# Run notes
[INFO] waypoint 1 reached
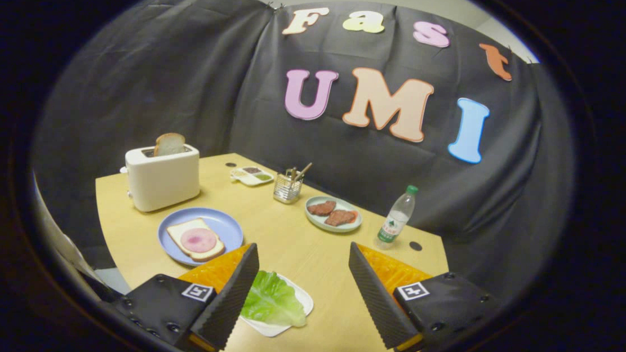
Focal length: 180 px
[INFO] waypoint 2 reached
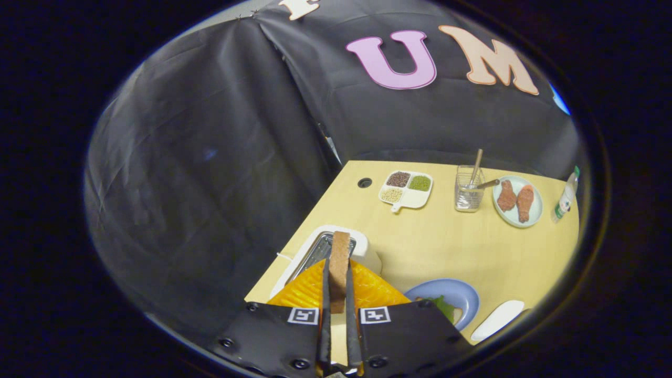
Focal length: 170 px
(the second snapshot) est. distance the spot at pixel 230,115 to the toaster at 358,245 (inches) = 23.3
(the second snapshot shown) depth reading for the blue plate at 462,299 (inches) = 8.5
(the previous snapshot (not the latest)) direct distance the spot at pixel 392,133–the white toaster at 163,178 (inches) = 32.3
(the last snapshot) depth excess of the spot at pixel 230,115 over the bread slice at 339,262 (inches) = 12.1
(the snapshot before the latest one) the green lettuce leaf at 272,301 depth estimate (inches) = 10.0
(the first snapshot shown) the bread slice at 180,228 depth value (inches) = 12.9
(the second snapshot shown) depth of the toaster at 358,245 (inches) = 10.0
